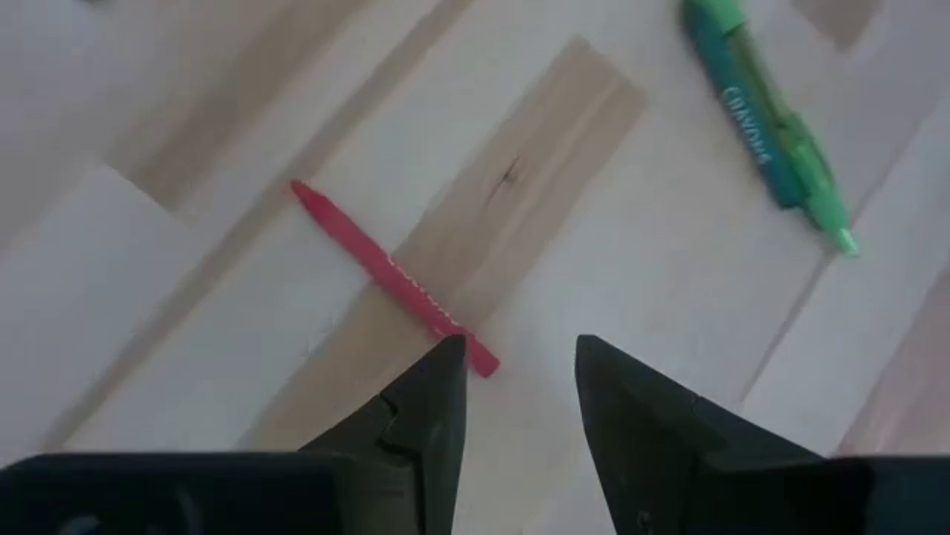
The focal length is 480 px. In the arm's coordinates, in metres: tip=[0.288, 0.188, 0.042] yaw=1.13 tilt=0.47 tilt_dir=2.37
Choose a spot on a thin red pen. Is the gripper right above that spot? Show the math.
Thin red pen: at (392, 278)
Where the gripper would land: (481, 341)
Error right in the image ~ -0.030 m
Error up in the image ~ 0.020 m
Image right, in the arm's axes = (cos(yaw), sin(yaw)) = (cos(1.13), sin(1.13)) = (0.427, 0.904)
Image up, in the arm's axes = (-sin(yaw), cos(yaw)) = (-0.904, 0.427)
Move = error right * image right + error up * image up = -0.030 * (0.427, 0.904) + 0.020 * (-0.904, 0.427) = (-0.031, -0.019) m
New position = tip + move = (0.288, 0.188) + (-0.031, -0.019) = (0.257, 0.169) m
Length of the move = sqrt((-0.031)**2 + (-0.019)**2) = 0.036 m
Lined up (within 0.02 m)? 0.036 >= 0.02, so no
